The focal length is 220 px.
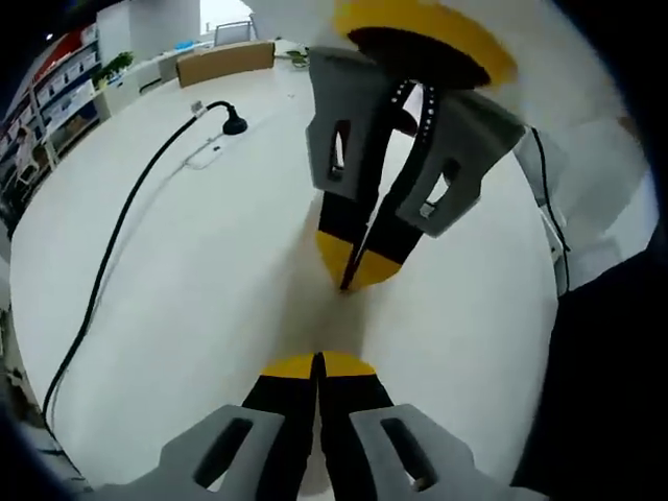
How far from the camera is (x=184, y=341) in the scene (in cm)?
13.4

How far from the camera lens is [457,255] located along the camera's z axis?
20.7 centimetres

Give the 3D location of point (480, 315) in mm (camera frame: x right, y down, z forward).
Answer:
(155, 63, 174)

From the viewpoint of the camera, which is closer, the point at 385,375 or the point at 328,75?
the point at 328,75

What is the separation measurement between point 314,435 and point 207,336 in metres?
0.105

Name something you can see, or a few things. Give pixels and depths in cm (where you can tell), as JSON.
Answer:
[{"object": "bare white table", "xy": [188, 262], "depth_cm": 16.6}, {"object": "wooden board", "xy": [224, 62]}, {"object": "black cable", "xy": [116, 235]}]

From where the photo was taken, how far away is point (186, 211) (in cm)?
19.1

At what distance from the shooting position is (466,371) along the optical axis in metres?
0.146

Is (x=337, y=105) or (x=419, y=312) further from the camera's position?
(x=419, y=312)

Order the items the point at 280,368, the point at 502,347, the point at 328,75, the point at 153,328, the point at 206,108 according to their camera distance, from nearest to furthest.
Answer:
the point at 328,75
the point at 280,368
the point at 153,328
the point at 502,347
the point at 206,108

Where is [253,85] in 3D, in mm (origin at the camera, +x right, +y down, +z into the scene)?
(-169, -389, 385)

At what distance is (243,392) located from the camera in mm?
124

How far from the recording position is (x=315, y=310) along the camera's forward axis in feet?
0.532

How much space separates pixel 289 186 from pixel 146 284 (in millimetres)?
173

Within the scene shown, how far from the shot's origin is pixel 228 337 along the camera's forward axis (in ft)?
0.466

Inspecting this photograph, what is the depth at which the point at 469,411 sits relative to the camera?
12.6 cm

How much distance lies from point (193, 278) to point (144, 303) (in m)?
0.056

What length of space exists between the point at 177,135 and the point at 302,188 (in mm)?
163
